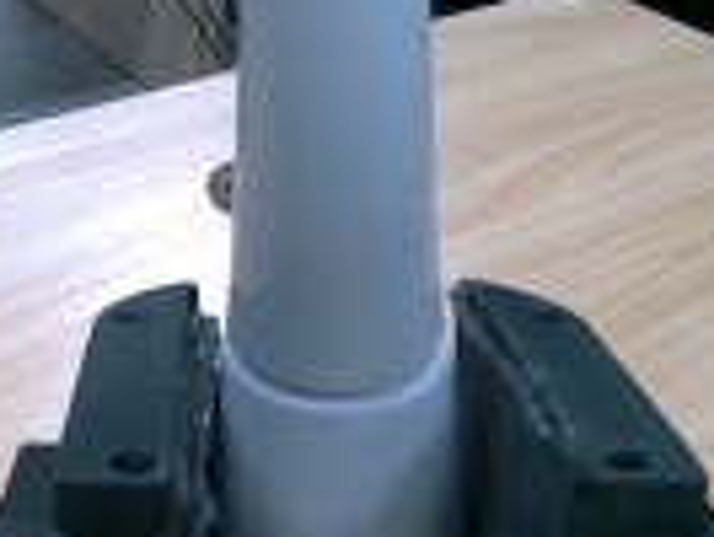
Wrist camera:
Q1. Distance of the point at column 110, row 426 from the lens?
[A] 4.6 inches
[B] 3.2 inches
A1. B

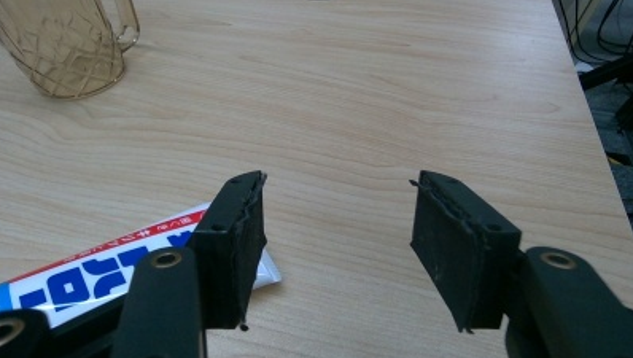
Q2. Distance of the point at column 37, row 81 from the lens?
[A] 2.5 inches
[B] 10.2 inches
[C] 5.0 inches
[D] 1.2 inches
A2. B

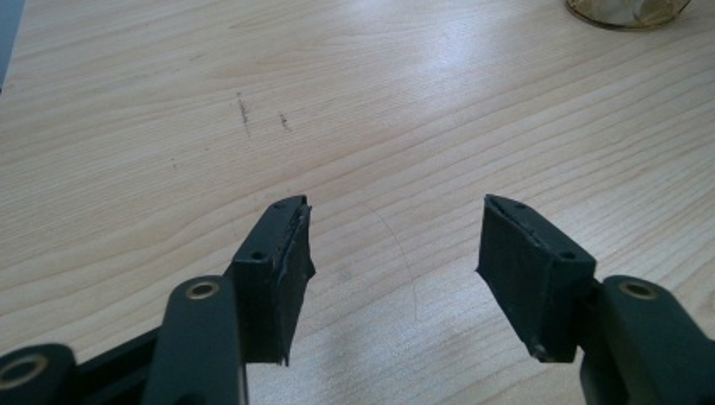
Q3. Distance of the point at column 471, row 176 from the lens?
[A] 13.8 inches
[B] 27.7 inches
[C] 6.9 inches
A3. C

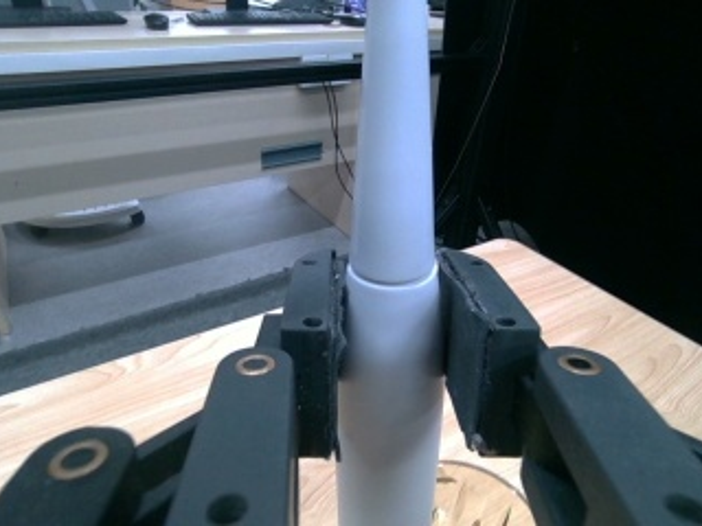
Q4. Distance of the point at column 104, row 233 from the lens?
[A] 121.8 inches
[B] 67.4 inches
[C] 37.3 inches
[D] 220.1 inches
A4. B

